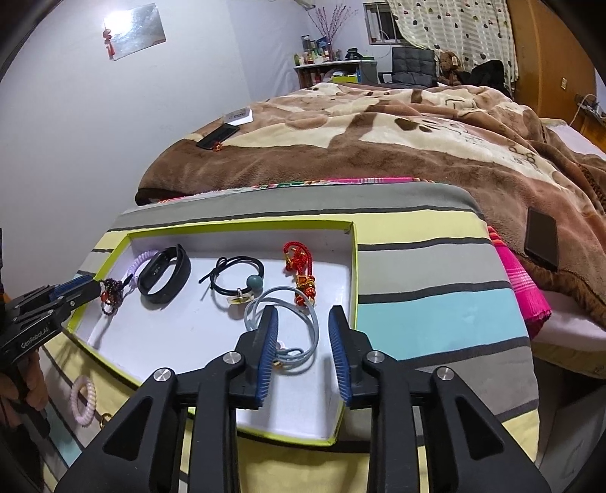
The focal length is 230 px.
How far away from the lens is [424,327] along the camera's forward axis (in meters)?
0.134

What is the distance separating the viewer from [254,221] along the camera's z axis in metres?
0.195

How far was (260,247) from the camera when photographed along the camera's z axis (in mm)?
205

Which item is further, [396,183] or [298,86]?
[298,86]

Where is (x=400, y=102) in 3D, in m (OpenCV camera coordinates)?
(0.380, -0.581, 0.694)

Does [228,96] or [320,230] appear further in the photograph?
[228,96]

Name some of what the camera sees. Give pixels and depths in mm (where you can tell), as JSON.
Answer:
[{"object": "grey-blue cord bracelet", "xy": [303, 341]}, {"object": "phone", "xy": [541, 242]}, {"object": "pink coil tie", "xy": [81, 404]}, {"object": "pink cloth", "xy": [518, 288]}, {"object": "red knotted charm", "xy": [299, 265], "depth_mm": 181}, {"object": "striped cloth", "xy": [435, 303], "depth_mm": 144}]

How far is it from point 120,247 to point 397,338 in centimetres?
31.2

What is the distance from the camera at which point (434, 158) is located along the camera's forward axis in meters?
0.425

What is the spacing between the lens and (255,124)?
0.744 meters

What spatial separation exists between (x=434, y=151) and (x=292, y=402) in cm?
56.5

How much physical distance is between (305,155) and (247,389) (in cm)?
49.5

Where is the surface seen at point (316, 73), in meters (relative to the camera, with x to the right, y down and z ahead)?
(0.160, -1.892, 1.887)

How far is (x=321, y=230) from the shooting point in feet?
0.602

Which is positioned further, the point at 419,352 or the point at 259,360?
the point at 419,352

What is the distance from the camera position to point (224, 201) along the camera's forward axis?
0.289m

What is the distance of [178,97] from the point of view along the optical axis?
3.754 ft

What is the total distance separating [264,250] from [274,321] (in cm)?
10.5
